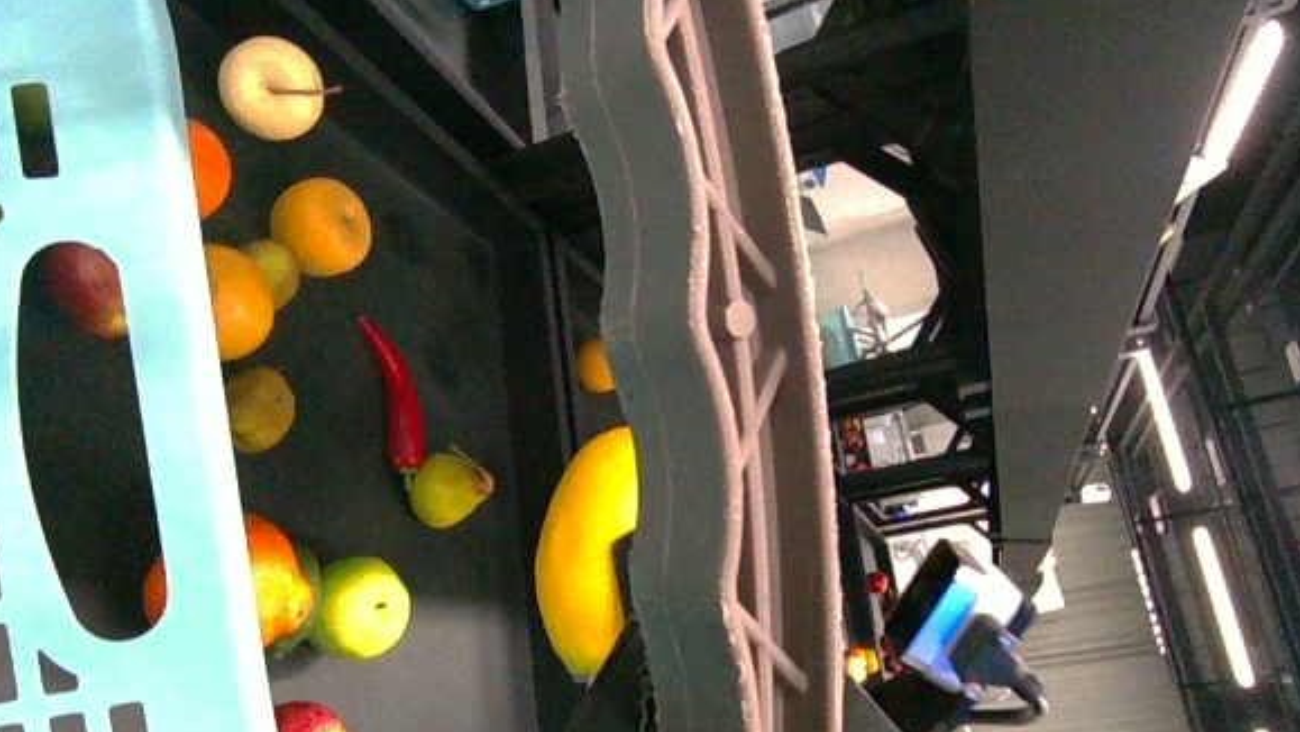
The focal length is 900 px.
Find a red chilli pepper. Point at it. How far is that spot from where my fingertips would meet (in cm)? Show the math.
Where the fingertips would meet: pixel (710, 647), depth ≈ 10.2 cm
Red chilli pepper: pixel (405, 416), depth ≈ 83.7 cm
Ahead = object depth - fingertip depth = 83.7 - 10.2 = 73.5 cm
Right of the fingertips ≈ -22.1 cm
Down from the fingertips ≈ -6.1 cm
Total distance = sqrt(ahead^2 + right^2 + down^2) = sqrt(73.5^2 + (-22.1)^2 + (-6.1)^2) = 77.0 cm
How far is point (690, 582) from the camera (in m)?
0.067
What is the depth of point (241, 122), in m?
0.716
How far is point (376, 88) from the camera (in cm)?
84.3
